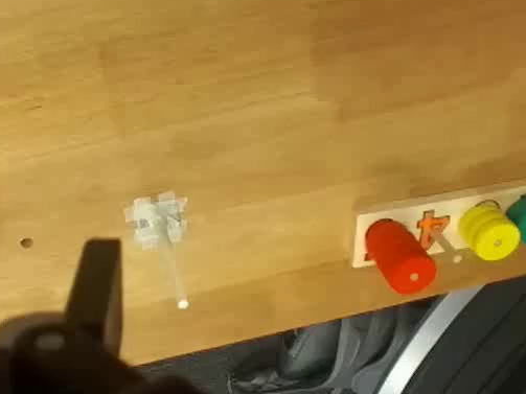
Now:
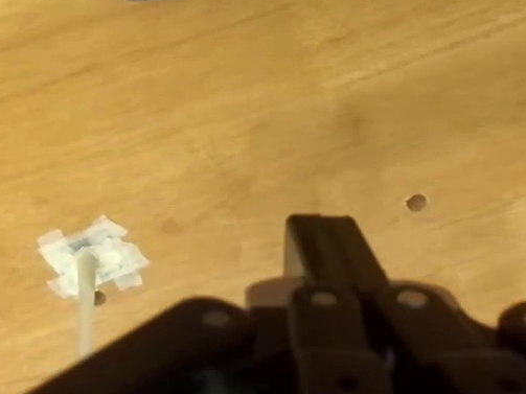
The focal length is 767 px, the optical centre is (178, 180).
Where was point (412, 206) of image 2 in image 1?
[24, 244]
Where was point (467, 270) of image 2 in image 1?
[62, 286]
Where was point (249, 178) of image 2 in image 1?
out of view
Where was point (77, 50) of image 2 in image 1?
out of view
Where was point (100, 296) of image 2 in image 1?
out of view
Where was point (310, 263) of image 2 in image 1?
on the gripper
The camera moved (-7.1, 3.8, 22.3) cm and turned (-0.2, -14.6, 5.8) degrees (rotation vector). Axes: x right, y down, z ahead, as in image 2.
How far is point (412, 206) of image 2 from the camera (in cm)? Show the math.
Match in image 1: (24, 244)
Lens distortion: small
Without the rotation = (24, 244) rotated by (0.2, 14.6, -5.8) degrees = (228, 245)
Shift in x = 228 - 412 = -184 px
Pixels from centre = 228 - 178 = 50 px
Depth = (focal length · move right - pixels from centre · move ahead) / shift = (767 · (-7.1) - 50 · 22.3) / (-184) = (-5445.7 - 1115) / (-184) = -6560.7 / (-184) = 35.7 cm
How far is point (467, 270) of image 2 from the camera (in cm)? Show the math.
Match in image 1: (62, 286)
Lens distortion: small
Without the rotation = (62, 286) rotated by (0.2, 14.6, -5.8) degrees = (269, 284)
Shift in x = 269 - 467 = -198 px
Pixels from centre = 269 - 178 = 91 px
Depth = (focal length · move right - pixels from centre · move ahead) / shift = (767 · (-7.1) - 91 · 22.3) / (-198) = (-5445.7 - 2029.3) / (-198) = -7475 / (-198) = 37.8 cm
